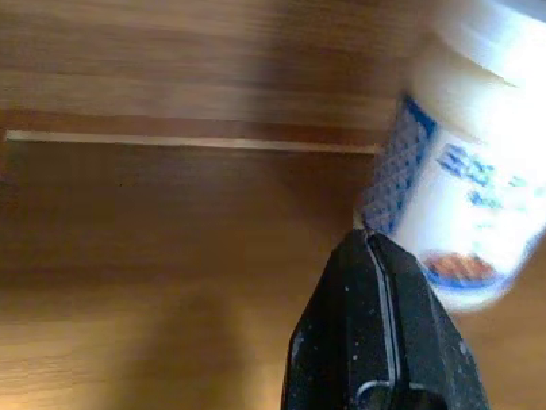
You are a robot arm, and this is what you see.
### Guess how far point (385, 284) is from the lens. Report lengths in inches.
3.3in from the camera.

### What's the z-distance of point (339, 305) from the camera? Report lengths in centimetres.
8.1cm or so.

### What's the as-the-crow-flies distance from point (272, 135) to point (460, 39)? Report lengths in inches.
Roughly 4.4in in a straight line.

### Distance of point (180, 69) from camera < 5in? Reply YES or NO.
NO.

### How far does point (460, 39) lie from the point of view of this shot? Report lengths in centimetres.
Close to 12.1cm.

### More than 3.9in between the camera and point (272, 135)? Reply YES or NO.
YES.

